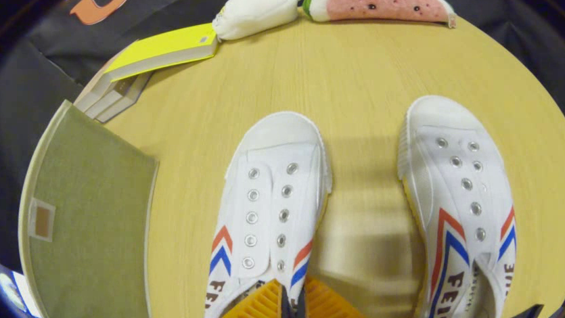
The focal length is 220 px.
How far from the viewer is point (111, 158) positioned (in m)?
0.195

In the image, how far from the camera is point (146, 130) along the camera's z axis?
0.337 metres

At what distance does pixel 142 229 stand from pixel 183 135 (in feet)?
0.497

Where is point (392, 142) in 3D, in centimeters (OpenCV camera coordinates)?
(9.4, -1.9, 17.2)

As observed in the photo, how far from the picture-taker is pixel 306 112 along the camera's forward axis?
0.218m

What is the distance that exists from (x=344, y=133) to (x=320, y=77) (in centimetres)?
10.2

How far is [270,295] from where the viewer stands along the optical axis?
0.101 m

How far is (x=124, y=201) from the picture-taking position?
0.201 m

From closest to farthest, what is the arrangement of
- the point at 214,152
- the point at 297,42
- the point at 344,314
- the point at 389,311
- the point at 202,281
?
the point at 344,314
the point at 389,311
the point at 202,281
the point at 214,152
the point at 297,42

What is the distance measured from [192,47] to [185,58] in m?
0.029

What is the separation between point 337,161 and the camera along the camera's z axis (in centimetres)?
18.2

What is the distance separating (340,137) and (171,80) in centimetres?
41.4

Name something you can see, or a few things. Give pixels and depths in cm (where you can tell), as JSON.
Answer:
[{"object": "white plush pouch", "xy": [255, 10]}, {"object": "round wooden tabletop", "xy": [355, 75], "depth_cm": 22.7}, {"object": "storage box", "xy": [87, 231]}]

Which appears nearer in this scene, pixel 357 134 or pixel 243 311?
pixel 243 311

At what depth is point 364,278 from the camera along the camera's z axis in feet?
0.431

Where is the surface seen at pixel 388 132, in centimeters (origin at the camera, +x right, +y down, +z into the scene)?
(9.3, -2.9, 17.7)

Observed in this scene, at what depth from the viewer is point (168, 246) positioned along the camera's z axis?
195 millimetres

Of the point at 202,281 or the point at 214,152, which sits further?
the point at 214,152
